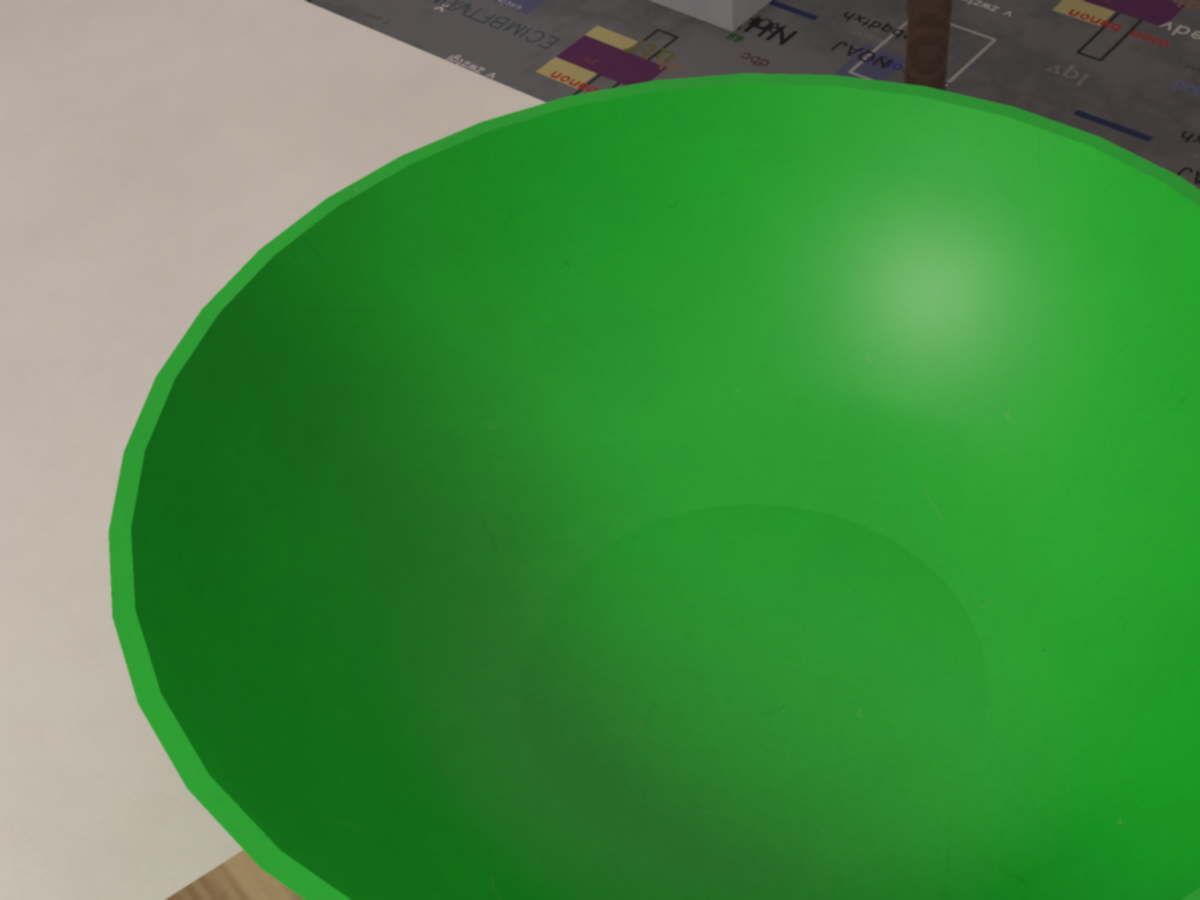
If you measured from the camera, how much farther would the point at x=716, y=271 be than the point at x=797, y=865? 5.6 cm
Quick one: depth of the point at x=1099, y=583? 28.9 cm
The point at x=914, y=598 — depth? 29.9 cm
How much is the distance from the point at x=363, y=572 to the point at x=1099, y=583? 11.4 cm
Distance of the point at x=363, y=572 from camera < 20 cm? nope
